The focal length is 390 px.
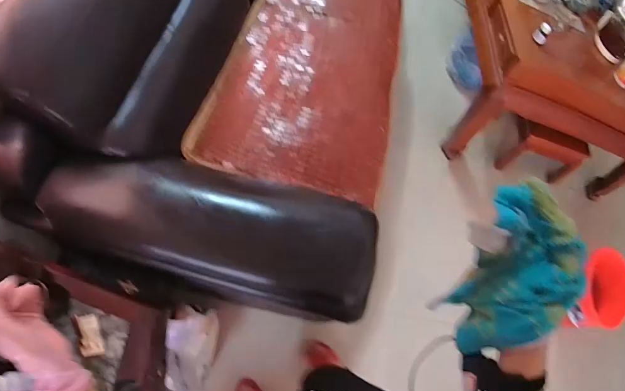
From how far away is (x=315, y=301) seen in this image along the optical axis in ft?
2.703

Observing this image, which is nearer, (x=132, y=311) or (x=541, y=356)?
(x=541, y=356)

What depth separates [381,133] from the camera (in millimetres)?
1142

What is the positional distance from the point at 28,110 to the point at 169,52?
0.413m

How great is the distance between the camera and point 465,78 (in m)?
1.654

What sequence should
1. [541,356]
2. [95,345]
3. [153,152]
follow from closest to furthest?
1. [541,356]
2. [95,345]
3. [153,152]

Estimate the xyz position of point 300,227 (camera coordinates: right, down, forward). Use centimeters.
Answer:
(-2.4, 6.6, 81.8)

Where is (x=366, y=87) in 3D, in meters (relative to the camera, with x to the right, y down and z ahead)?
(0.182, -0.342, 1.212)

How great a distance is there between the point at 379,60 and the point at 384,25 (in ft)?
0.586

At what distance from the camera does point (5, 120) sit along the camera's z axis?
684mm

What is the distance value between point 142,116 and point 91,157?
16.6cm

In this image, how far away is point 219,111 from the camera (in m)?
1.059

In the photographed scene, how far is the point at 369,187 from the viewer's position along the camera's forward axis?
108.5cm

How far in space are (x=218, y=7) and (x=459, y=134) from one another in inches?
40.57

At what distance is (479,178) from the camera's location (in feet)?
5.252

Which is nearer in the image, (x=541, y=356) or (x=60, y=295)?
(x=541, y=356)

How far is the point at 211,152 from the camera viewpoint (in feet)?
3.280

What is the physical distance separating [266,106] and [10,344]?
38.50 inches

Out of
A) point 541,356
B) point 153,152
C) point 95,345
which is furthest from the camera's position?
point 153,152

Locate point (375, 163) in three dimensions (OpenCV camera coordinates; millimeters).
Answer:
(183, -89, 1107)

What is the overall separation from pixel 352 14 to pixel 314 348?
46.85 inches

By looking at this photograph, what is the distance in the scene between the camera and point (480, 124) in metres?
1.405
